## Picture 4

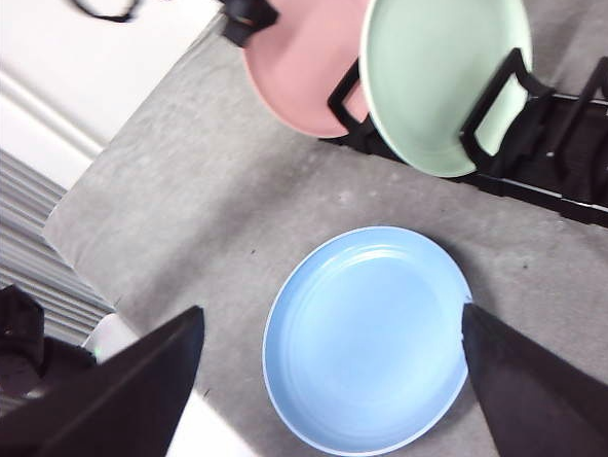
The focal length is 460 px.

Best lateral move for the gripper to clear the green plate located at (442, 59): left.
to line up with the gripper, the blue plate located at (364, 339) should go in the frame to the left.
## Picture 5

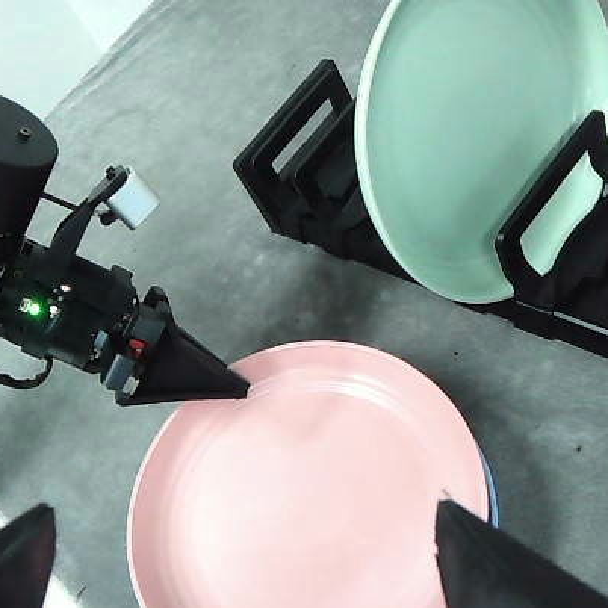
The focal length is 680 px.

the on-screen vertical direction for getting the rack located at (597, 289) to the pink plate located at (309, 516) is down
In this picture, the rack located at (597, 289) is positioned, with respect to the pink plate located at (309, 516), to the right.
